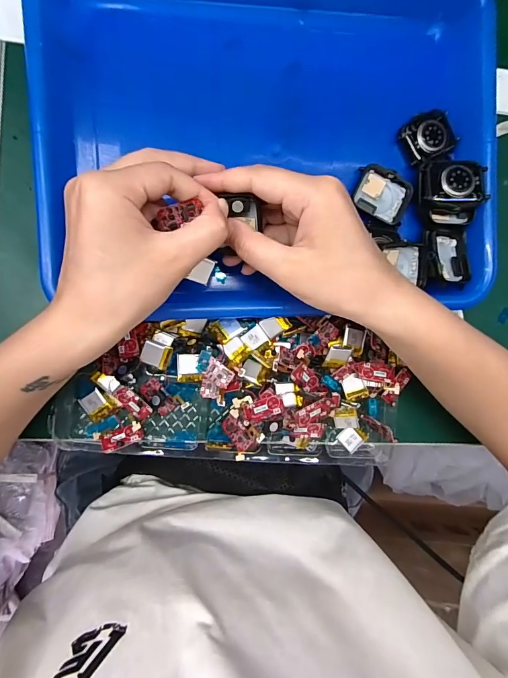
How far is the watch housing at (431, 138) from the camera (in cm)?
29.1
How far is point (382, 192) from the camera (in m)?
0.28
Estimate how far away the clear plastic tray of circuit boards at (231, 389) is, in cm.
28.6
